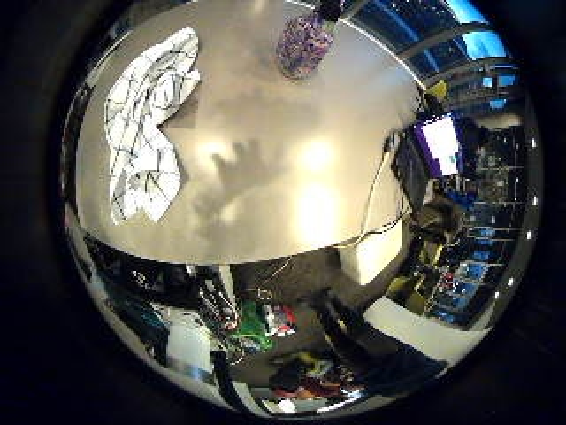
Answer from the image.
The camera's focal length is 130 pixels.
**Locate a pale table and estimate the distance from the camera (mm). Write "can't see it" for anything that's not in the picture.**
[290, 115], 274 mm

**Give the pixel coordinates of a white box. Write "can't see it" for anything that's not in the picture.**
[375, 254]

